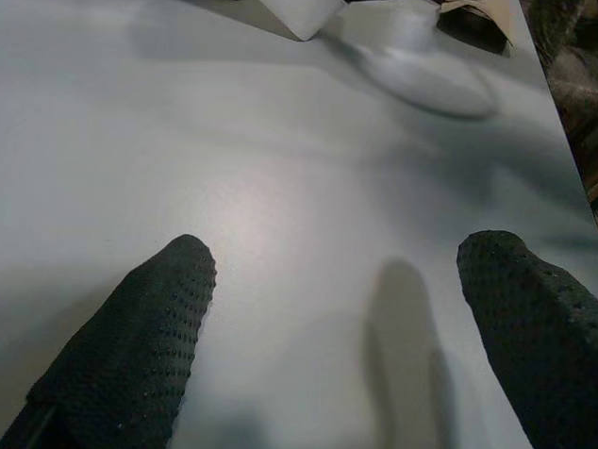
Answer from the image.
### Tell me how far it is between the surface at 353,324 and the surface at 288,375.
About 2.3 centimetres.

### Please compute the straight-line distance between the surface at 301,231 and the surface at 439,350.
About 5.2 centimetres.

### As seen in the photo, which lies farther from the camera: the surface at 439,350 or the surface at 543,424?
The surface at 439,350.

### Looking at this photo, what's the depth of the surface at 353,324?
About 10.5 centimetres.

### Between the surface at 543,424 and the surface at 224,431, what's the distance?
About 6.1 centimetres.

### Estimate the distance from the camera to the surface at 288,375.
About 9.3 centimetres.

